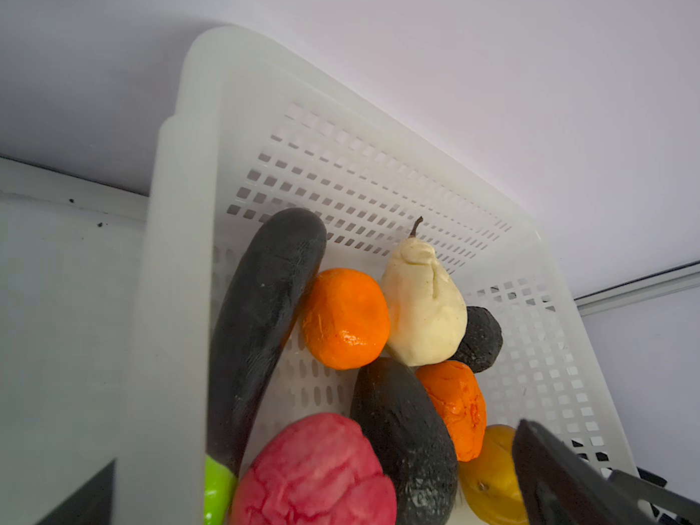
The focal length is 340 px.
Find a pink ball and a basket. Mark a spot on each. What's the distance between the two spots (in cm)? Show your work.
Pink ball: pixel (315, 498), depth ~ 13.0 cm
Basket: pixel (271, 139), depth ~ 17.6 cm
Gap in the image plane ~ 14.6 cm
Depth gap = 17.6 - 13.0 = 4.6 cm
Distance = sqrt(gap in the image plane**2 + depth gap**2) = sqrt(14.6**2 + 4.6**2) = 15.3 cm
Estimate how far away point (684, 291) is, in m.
0.589
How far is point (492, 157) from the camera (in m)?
0.236
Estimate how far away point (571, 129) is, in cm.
22.2
